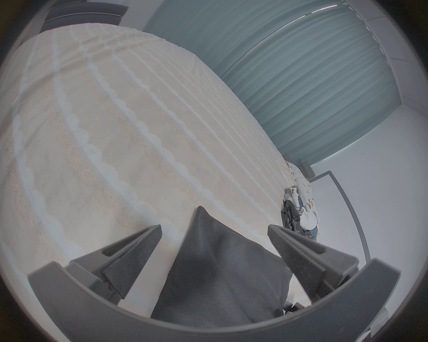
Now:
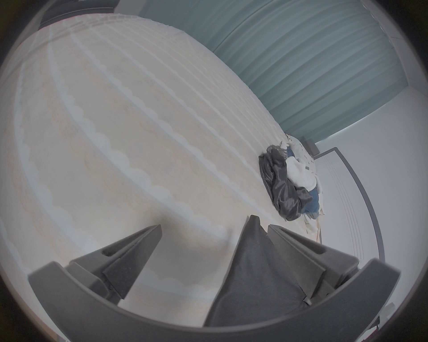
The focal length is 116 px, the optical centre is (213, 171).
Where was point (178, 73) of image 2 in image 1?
[230, 149]
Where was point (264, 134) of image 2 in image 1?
[279, 181]
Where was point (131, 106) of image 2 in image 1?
[231, 223]
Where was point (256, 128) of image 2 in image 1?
[275, 180]
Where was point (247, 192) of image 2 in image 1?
hidden
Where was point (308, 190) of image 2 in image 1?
[311, 229]
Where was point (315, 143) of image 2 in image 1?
[311, 166]
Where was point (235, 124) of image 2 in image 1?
[268, 190]
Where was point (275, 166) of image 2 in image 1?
[293, 221]
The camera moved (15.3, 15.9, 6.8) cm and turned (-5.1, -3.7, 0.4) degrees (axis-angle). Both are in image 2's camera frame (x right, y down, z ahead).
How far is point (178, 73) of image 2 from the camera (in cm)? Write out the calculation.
In image 1: (230, 149)
Lens distortion: too large to triangulate
Depth ≈ 22.8 cm
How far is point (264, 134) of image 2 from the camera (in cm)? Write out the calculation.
In image 1: (279, 181)
Lens distortion: too large to triangulate
Depth ≈ 45.9 cm
